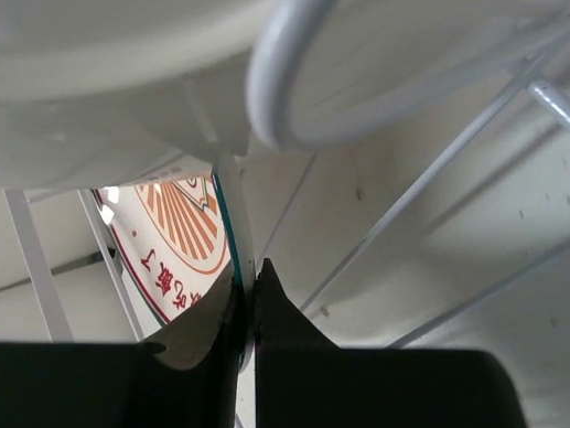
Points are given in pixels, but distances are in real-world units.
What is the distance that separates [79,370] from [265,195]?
190 millimetres

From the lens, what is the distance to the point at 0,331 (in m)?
0.790

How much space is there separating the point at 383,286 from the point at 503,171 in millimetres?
69

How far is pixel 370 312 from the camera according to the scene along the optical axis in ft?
0.578

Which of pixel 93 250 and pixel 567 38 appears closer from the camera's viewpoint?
pixel 567 38

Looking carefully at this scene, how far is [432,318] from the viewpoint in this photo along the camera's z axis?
148 millimetres

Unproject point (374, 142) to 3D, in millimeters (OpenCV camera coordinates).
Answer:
(30, -24, 144)

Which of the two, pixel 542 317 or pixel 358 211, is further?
pixel 358 211

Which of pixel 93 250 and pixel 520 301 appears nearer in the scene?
pixel 520 301

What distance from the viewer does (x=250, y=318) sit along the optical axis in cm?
9.1

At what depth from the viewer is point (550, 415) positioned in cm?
12.0

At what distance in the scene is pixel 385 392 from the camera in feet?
0.106

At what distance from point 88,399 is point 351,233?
0.477 feet

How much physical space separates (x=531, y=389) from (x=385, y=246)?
61 millimetres

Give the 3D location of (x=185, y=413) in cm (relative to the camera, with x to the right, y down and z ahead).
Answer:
(-1.2, 2.5, 5.3)

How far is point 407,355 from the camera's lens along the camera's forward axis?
3.4 cm

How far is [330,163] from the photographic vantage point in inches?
6.63
